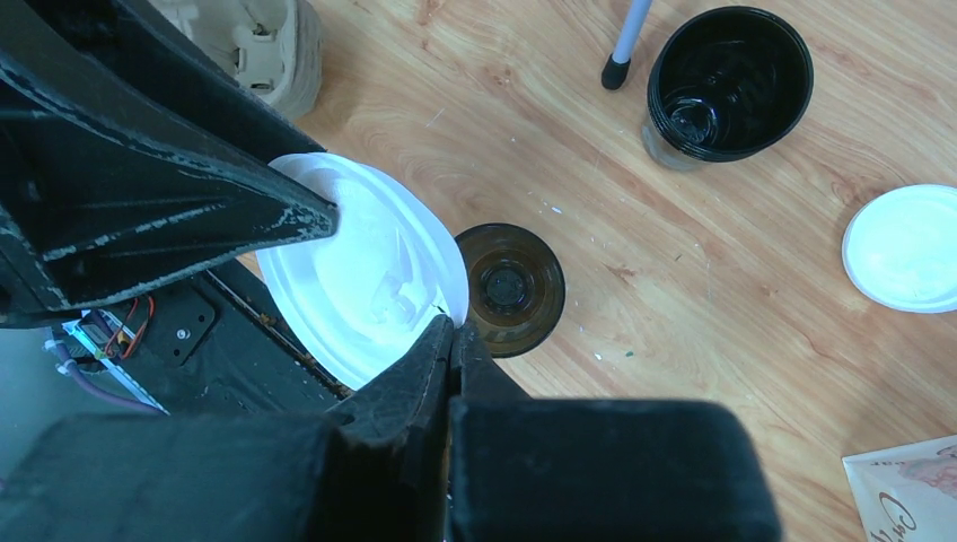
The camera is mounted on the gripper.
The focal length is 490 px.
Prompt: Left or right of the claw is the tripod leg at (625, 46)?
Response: right

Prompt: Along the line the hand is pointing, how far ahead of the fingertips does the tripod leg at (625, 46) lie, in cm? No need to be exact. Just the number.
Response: 28

